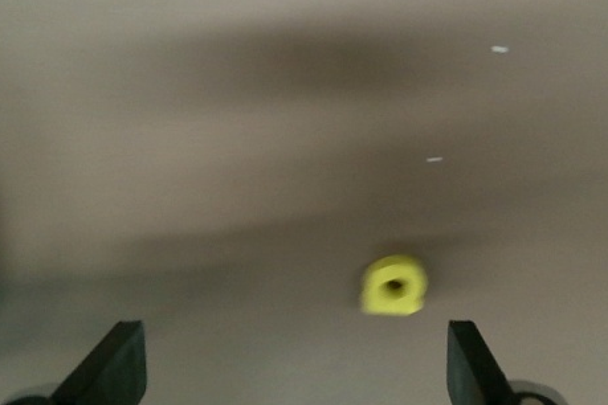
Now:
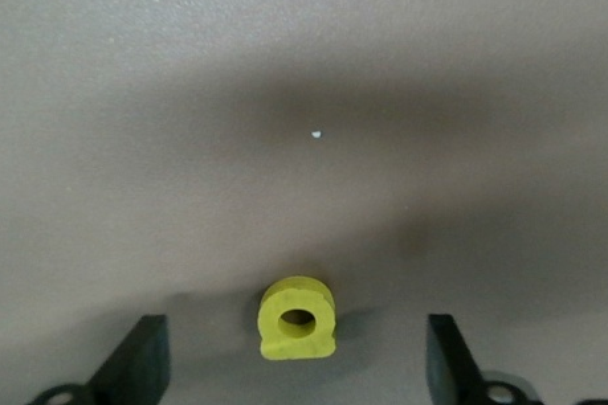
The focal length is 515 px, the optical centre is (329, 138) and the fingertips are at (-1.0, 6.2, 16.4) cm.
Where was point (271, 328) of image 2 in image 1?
[372, 291]
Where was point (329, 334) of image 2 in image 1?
[415, 298]
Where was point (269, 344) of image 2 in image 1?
[369, 303]
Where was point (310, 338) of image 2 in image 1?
[401, 300]
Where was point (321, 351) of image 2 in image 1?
[408, 309]
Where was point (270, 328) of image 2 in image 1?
[371, 292]
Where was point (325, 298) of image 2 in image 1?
[416, 274]
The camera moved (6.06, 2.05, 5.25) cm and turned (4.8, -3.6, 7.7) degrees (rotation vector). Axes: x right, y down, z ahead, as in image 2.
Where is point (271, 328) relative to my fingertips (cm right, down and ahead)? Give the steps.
In image 1: (372, 291)
Lens distortion: small
Without the rotation = (372, 291) rotated by (-4.8, 3.6, -7.7) degrees = (430, 331)
Parallax in x = 430 - 271 = 159 px
Pixels from centre = 430 - 329 = 101 px
Depth = (focal length * move right - pixels from centre * move ahead) / parallax = (515 * 6.06 - 101 * 5.25) / 159 = (3120.9 - 530.25) / 159 = 2590.65 / 159 = 16.3 cm
Right of the camera = (x - centre x) * depth / focal length = (271 - 329) * 16.3 / 515 = -1.8 cm
Down from the camera = (y - centre y) * depth / focal length = (328 - 138) * 16.3 / 515 = 6.0 cm
Offset = (right, down, depth) - fingertips = (-1.8, 6.0, 16.3) - (-1.0, 6.2, 16.4) = (-0.8, -0.2, -0.1) cm
Is that point where the fingertips would close? yes
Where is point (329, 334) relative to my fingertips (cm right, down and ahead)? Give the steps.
In image 1: (415, 298)
Lens distortion: small
Without the rotation = (415, 298) rotated by (-4.8, 3.6, -7.7) degrees = (476, 333)
Parallax in x = 476 - 329 = 147 px
Pixels from centre = 476 - 329 = 147 px
Depth = (focal length * move right - pixels from centre * move ahead) / parallax = (515 * 6.06 - 147 * 5.25) / 147 = (3120.9 - 771.75) / 147 = 2349.15 / 147 = 16.0 cm
Right of the camera = (x - centre x) * depth / focal length = (329 - 329) * 16.0 / 515 = 0.0 cm
Down from the camera = (y - centre y) * depth / focal length = (334 - 138) * 16.0 / 515 = 6.1 cm
Offset = (right, down, depth) - fingertips = (0.0, 6.1, 16.0) - (-1.0, 6.2, 16.4) = (1.0, -0.1, -0.4) cm
Is that point where the fingertips would close? yes
